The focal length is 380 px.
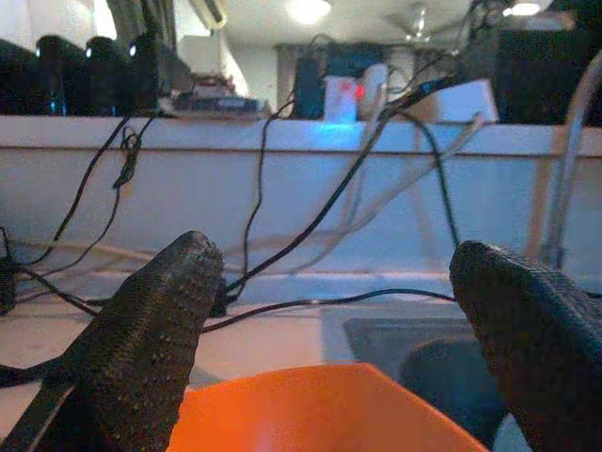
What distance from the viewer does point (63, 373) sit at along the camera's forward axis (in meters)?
0.056

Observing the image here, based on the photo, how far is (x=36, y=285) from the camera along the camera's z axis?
480mm

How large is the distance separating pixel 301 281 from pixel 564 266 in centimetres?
37.7

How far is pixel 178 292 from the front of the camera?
0.077 meters

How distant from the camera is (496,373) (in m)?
0.081

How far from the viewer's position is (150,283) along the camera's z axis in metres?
0.072

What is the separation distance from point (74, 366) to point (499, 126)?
0.514 meters

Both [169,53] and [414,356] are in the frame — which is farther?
[169,53]

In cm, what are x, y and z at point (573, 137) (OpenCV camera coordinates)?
(32.1, -11.0, 43.4)

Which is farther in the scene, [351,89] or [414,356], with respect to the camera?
[351,89]

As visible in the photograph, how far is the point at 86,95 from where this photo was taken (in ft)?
1.711

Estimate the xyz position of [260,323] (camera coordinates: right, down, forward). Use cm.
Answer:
(-4.8, 11.2, 45.7)

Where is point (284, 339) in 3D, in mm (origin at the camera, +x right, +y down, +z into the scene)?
(-17, 122, 424)

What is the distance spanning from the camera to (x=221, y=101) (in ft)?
1.372

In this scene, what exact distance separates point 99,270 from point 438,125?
0.476 m

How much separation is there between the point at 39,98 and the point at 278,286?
0.419 m

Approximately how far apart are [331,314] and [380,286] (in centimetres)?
8.7

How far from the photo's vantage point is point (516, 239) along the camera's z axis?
513mm

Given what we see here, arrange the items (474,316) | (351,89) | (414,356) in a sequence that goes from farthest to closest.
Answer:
(351,89), (414,356), (474,316)

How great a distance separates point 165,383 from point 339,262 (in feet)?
1.497

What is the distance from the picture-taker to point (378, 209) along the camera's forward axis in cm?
50.1

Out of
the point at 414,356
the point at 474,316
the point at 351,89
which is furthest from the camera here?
the point at 351,89
